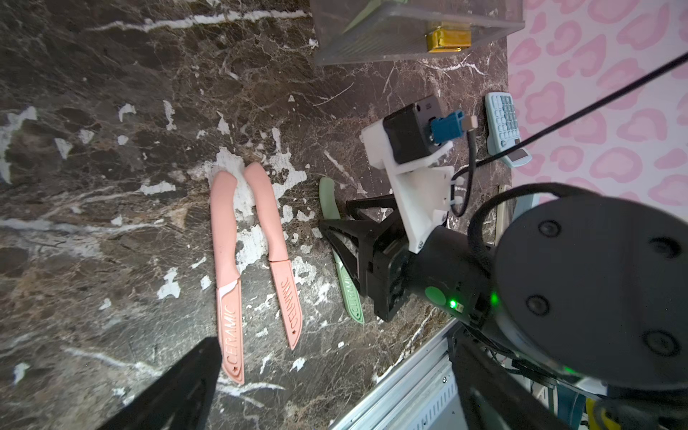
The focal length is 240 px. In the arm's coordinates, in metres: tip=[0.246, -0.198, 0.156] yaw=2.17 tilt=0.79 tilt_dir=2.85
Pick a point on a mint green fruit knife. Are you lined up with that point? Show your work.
Mint green fruit knife: at (328, 208)
Where the gripper would land if lowered vertically: (235, 279)
Gap right in the image: about 0.096 m
Gap up in the image: about 0.056 m
Image right, in the arm's axes = (cos(yaw), sin(yaw)) = (cos(2.17), sin(2.17)) = (-0.564, 0.826)
Image up, in the arm's axes = (-sin(yaw), cos(yaw)) = (-0.826, -0.564)
Move = gap right * image right + gap up * image up = 0.096 * (-0.564, 0.826) + 0.056 * (-0.826, -0.564) = (-0.100, 0.048) m
New position = tip + move = (0.246, -0.198) + (-0.100, 0.048) = (0.146, -0.150) m
Distance to move = sqrt((-0.100)^2 + 0.048^2) = 0.111 m
Lined up (within 0.02 m)? 0.111 >= 0.02, so no
